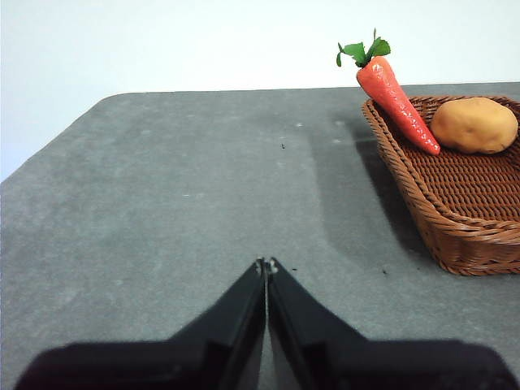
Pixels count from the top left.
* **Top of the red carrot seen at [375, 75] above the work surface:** 12.1 cm
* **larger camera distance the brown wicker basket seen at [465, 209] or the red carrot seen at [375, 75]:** The red carrot
